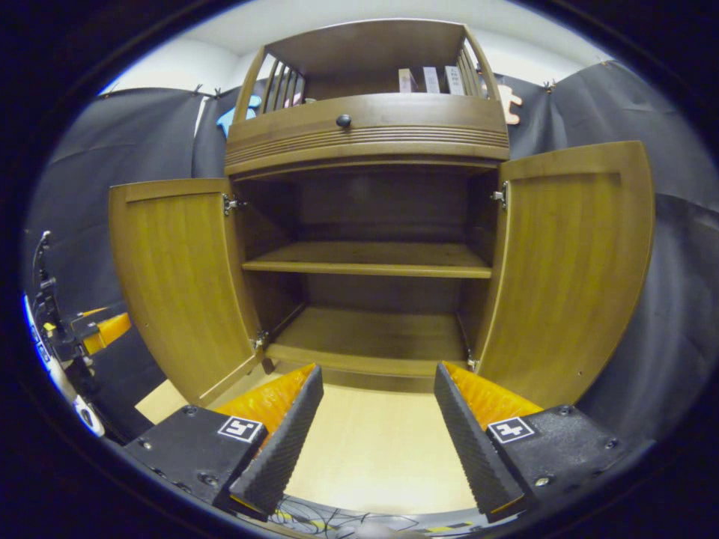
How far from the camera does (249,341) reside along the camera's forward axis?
45.7 centimetres

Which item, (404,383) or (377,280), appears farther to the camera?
(377,280)

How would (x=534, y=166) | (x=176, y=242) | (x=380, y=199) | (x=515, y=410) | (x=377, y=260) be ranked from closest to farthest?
(x=515, y=410), (x=534, y=166), (x=176, y=242), (x=377, y=260), (x=380, y=199)

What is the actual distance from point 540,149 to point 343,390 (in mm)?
1038

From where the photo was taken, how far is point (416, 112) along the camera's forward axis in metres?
0.263

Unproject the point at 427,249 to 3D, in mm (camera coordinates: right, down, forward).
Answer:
(143, -48, 488)

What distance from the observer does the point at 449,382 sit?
11.0 cm

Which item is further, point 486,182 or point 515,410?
point 486,182

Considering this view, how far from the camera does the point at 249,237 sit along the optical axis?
0.449 meters

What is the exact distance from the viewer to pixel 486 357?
335 mm

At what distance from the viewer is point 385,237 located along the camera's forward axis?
2.048 ft

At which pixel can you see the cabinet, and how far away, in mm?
(365,135), 290 mm

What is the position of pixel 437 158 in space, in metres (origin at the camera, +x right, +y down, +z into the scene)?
(0.105, -0.176, 0.284)

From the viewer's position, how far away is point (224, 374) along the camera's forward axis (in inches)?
14.64

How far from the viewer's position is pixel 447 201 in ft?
1.827

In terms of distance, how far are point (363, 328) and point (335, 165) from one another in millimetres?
452

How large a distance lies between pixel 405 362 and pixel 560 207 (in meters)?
0.427

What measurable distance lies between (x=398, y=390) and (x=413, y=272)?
0.316m
